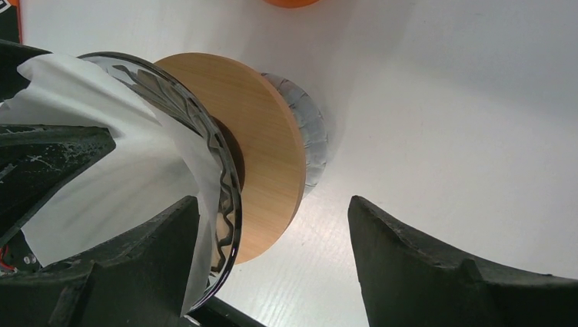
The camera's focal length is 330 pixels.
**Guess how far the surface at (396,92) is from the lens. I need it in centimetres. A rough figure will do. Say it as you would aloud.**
twenty-four centimetres

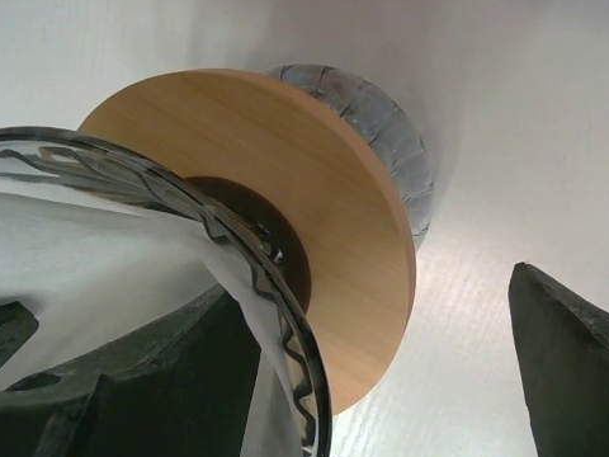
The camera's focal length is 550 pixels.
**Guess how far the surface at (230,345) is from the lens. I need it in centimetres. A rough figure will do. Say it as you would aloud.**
twelve centimetres

